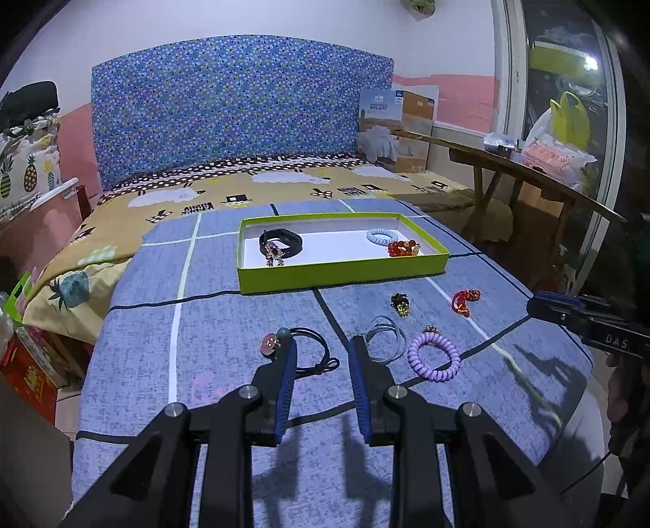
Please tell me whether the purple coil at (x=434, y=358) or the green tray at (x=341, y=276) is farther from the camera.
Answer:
the green tray
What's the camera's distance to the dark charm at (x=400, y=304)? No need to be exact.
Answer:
10 inches
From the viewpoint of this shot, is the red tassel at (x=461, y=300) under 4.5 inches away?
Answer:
no
